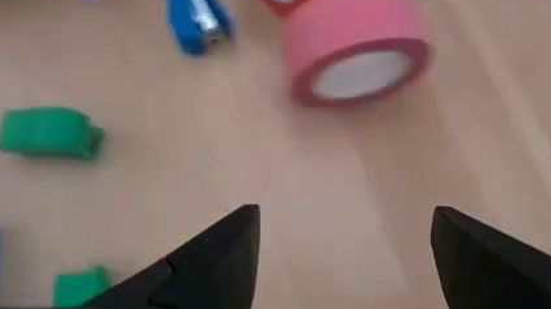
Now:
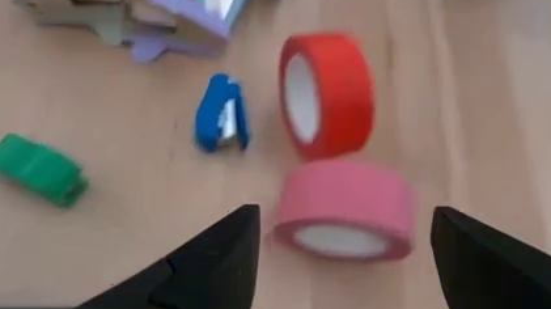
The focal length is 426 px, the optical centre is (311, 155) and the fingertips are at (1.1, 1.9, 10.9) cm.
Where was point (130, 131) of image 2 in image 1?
[115, 67]
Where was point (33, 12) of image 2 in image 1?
out of view
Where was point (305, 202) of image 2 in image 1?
[307, 47]
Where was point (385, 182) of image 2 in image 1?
out of view
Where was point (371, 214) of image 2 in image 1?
[379, 31]
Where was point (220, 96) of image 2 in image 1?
out of view
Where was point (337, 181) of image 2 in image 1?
[329, 11]
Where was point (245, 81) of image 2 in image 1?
out of view
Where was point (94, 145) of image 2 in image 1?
[89, 93]
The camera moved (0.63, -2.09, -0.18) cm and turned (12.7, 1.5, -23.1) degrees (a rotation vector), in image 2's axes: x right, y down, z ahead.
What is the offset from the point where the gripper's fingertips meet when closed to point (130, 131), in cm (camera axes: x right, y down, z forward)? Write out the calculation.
Match in image 1: (115, 67)
Lens distortion: small
Corrected for the turn = (115, 67) rotated by (-12.7, -1.5, 23.1) degrees = (140, 90)
Shift in y = 90 − 131 = -41 px
Pixels from centre = 90 − 155 = -65 px
Depth = (focal length × move down − pixels from centre × move ahead) ÷ shift = (426 × (-2.09) − (-65) × (-0.18)) ÷ (-41) = (-890.34 − 11.7) ÷ (-41) = -902.04 ÷ (-41) = 22.0 cm
Right of the camera = (x − centre x) × depth ÷ focal length = (130 − 311) × 22.0 ÷ 426 = -9.3 cm
Down from the camera = (y − centre y) × depth ÷ focal length = (131 − 155) × 22.0 ÷ 426 = -1.2 cm
Offset = (right, down, depth) − fingertips = (-9.3, -1.2, 22.0) − (1.1, 1.9, 10.9) = (-10.4, -3.1, 11.1) cm
Between the fingers? no
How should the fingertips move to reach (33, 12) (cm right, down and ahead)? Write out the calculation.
Match in image 1: out of view, so can't triangulate
Depth by eye ≈ 22.1 cm
Right of the camera ≈ -14.6 cm
Down from the camera ≈ -7.5 cm
Offset = (right, down, depth) − fingertips = (-14.6, -7.5, 22.1) − (1.1, 1.9, 10.9) = (-15.7, -9.4, 11.2) cm
Between the fingers? no
